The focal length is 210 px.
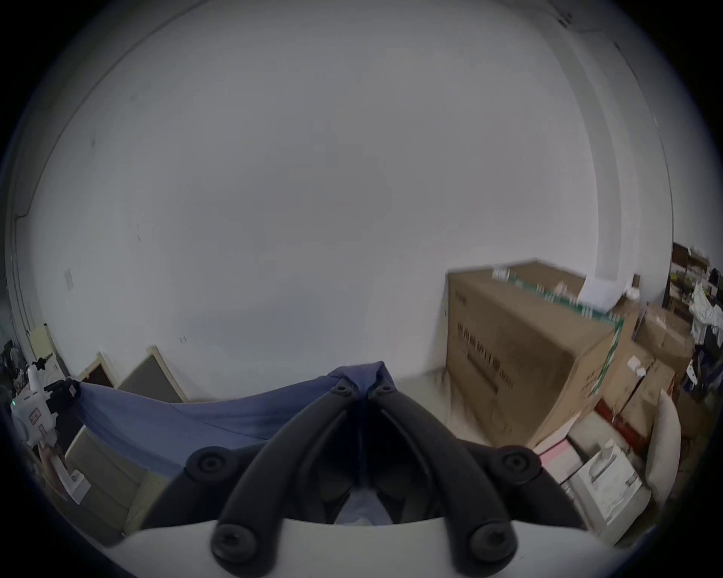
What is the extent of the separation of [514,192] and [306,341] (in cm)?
111.1

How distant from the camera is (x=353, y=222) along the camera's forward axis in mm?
722

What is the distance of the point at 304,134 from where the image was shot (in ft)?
1.968

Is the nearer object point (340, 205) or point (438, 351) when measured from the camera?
point (340, 205)

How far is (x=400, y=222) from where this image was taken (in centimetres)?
73.7

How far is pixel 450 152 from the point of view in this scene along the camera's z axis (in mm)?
657

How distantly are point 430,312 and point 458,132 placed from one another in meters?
0.750

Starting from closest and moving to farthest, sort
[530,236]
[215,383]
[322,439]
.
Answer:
[322,439] → [530,236] → [215,383]

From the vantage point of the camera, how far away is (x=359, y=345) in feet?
2.889

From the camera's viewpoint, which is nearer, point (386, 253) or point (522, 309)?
point (522, 309)

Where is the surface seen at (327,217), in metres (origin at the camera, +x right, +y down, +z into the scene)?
(-0.119, -0.248, 0.706)

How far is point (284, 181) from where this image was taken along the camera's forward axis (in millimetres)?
649

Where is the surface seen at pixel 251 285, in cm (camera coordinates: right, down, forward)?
(-42.1, -1.7, 75.0)

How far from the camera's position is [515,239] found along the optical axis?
79.7 cm

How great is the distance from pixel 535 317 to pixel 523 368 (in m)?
0.134

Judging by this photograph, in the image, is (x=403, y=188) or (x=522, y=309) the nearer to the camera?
(x=522, y=309)

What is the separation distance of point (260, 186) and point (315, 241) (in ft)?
0.929

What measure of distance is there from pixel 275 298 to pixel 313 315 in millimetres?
162

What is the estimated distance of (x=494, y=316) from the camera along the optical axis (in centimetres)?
54.1

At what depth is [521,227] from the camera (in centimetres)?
77.8

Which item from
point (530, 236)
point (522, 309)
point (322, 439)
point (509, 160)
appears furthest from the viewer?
point (530, 236)

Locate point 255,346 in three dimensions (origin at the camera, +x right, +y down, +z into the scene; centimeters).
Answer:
(-45.8, 24.8, 83.3)

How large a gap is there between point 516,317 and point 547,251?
0.757m
